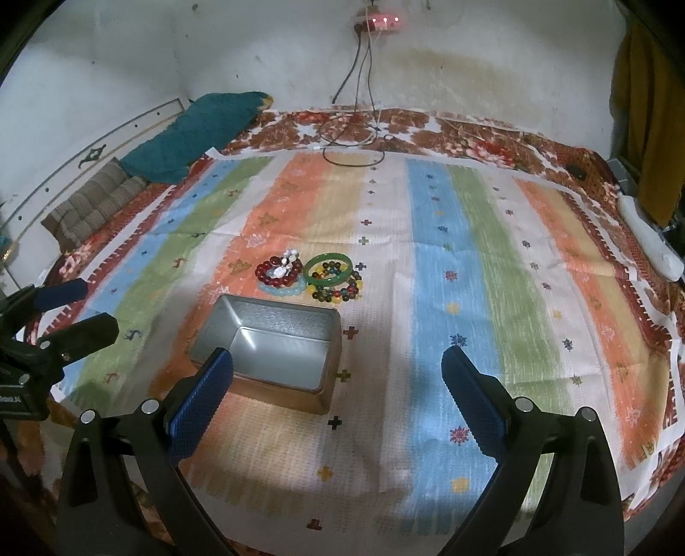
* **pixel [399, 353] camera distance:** 28.9cm.
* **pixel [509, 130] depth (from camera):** 76.5cm.
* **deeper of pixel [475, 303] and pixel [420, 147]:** Pixel [420, 147].
